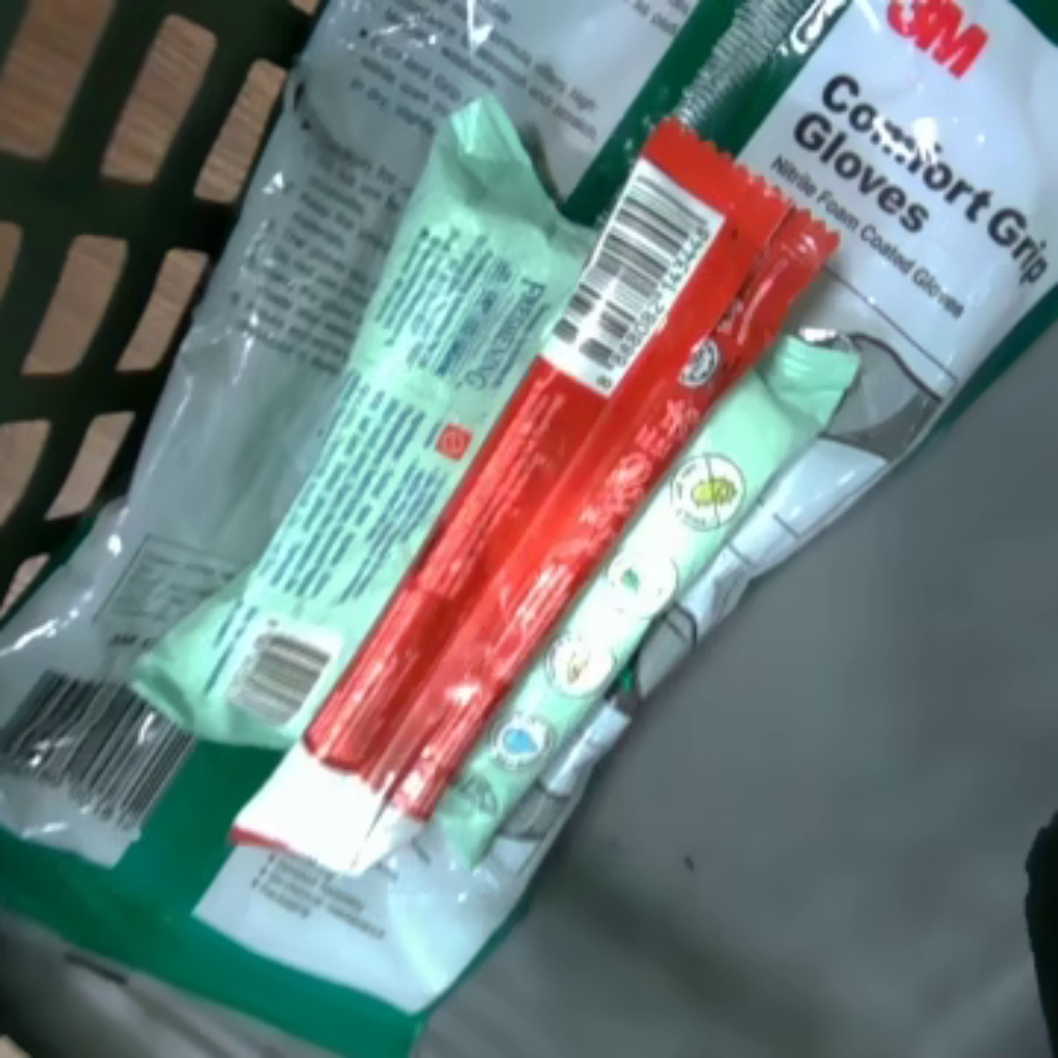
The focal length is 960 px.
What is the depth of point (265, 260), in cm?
17.0
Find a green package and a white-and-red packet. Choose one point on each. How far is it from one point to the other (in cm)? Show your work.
Green package: at (774, 409), depth ≈ 15.9 cm
White-and-red packet: at (709, 254), depth ≈ 14.2 cm
Gap across the image ≈ 2.5 cm
Depth gap = 15.9 − 14.2 = 1.7 cm
Distance = √(gap across the image² + depth gap²) = √(2.5² + 1.7²) = 3.0 cm
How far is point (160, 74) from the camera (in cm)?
14.2
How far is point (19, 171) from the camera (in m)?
0.132
